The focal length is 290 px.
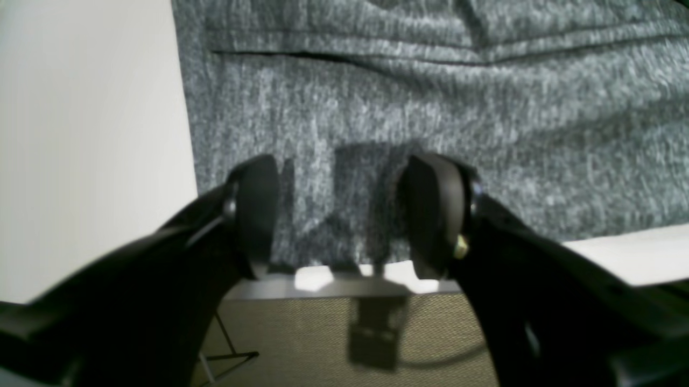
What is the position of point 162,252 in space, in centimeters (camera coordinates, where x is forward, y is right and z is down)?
(6.2, -4.0, 1.2)

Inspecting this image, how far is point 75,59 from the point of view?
181 millimetres

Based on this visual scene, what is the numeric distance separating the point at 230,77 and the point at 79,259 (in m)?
0.145

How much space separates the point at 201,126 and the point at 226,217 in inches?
3.87

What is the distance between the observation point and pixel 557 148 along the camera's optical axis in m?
0.136

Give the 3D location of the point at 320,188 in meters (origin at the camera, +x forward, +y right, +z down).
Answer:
(0.146, -0.015, -0.004)

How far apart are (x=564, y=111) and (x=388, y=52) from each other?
0.278ft

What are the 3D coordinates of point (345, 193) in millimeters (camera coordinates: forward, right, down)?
(145, -2, -2)

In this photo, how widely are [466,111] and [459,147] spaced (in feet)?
0.057

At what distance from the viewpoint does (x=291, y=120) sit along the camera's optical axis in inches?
5.87

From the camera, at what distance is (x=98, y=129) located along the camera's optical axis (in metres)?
0.173

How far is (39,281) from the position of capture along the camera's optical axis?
190 mm

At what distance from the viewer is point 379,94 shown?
0.145m

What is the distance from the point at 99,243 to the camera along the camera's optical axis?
0.560 ft

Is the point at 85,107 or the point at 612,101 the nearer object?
the point at 612,101

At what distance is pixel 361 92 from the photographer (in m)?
0.146

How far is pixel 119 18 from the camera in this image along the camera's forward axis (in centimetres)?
16.9

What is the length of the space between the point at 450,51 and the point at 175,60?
0.142 meters

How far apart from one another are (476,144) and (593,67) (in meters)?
0.059
